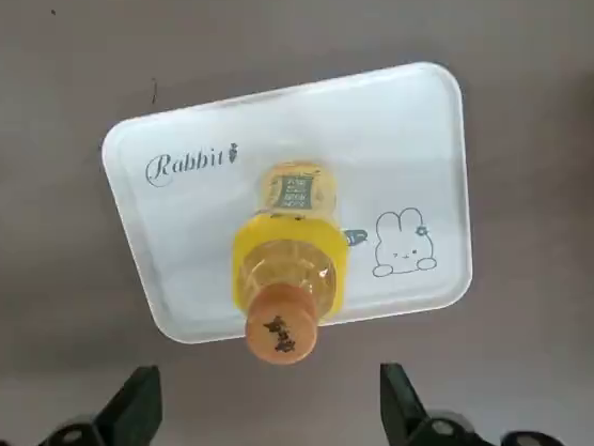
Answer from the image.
### Could you figure out which of the spot at (407, 58) and the spot at (449, 357) is farther away? Reply in plain English.
The spot at (449, 357) is deeper.

### Could you figure out which of the spot at (266, 340) and the spot at (73, 267) is farther away? Reply in plain English.
The spot at (73, 267) is deeper.

### Give me the depth of the spot at (386, 268). Report lengths in meters. Reply in plain English.
0.389 metres from the camera.

### distance camera the spot at (327, 124)
Report lengths in meters. Reply in plain English.
Its depth is about 0.350 metres.

### Checking: how far is the spot at (103, 200) from my camera right now? Report lengths in meters. Reply in plain English.
0.379 metres from the camera.

### How far is the spot at (73, 267) located from the spot at (327, 124)? Report lengths in meters. Reply in plain English.
Best guess: 0.280 metres.

